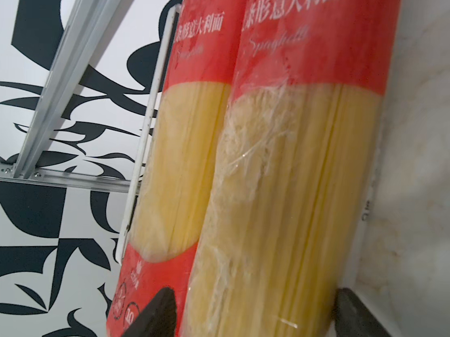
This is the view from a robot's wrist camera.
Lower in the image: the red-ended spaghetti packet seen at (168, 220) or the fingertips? The fingertips.
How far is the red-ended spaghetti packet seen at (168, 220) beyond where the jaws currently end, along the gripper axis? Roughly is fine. 0.07 m.
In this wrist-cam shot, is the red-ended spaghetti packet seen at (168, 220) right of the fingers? No.
